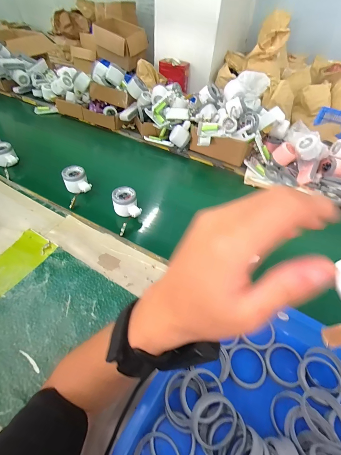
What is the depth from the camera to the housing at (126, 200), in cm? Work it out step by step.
Edge pixels: (126, 186), (126, 217)
Actual span parallel to the image plane ~ 7.7 cm
Span in the image = 217 - 186 = 31 px
Focal length ~ 230 px
Depth = focal length * actual span / span in the image = 230 * 7.7 / 31 = 57.1 cm
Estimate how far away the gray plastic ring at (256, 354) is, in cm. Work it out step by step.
Edge pixels: (245, 343), (245, 389)
Actual span parallel to the image plane ~ 6.9 cm
Span in the image = 389 - 343 = 46 px
Depth = focal length * actual span / span in the image = 230 * 6.9 / 46 = 34.5 cm
